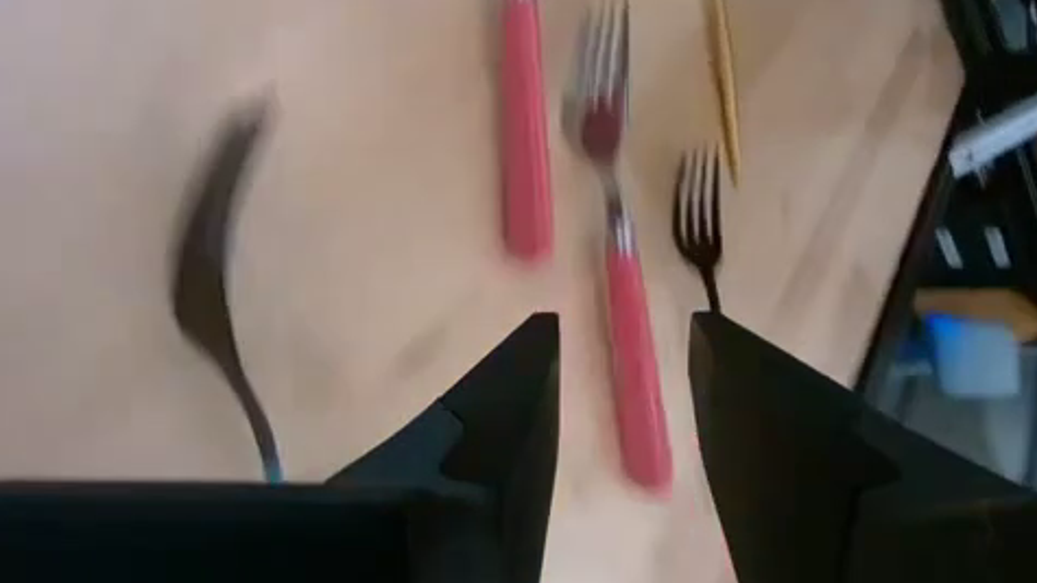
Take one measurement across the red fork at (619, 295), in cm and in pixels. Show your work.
True size: about 18.9 cm
Opposite edges: (592, 14), (638, 483)
Size in the image = sqrt((638 - 592)^2 + (483 - 14)^2) = 471 px
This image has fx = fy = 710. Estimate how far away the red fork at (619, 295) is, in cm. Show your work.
Depth = focal length * true size / size in the image = 710 * 18.9 / 471 = 28.5 cm
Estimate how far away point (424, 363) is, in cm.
22.1
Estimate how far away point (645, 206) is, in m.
0.303
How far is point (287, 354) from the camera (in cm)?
19.2
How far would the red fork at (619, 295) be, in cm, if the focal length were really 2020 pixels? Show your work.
Depth = focal length * true size / size in the image = 2020 * 18.9 / 471 = 81.1 cm
